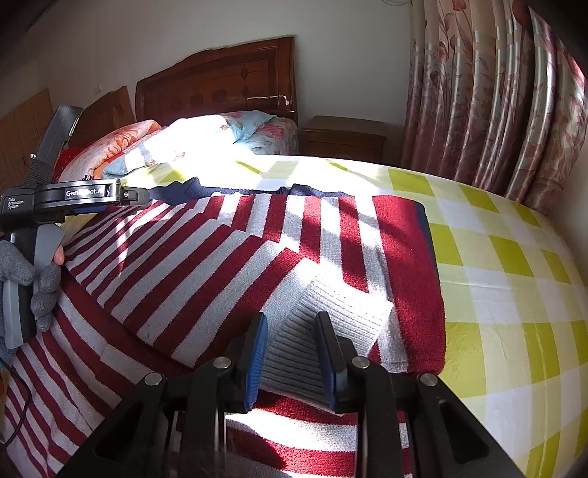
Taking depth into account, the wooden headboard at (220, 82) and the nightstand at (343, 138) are 97 cm apart.
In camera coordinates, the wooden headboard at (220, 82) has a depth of 130 cm.
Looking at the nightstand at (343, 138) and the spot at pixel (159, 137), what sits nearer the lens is the spot at pixel (159, 137).
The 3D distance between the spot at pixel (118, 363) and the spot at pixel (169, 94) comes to 202 cm.
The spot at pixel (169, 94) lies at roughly 140 cm from the camera.
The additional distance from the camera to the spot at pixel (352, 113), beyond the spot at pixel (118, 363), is 123 cm.
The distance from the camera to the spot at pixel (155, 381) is 6 cm.
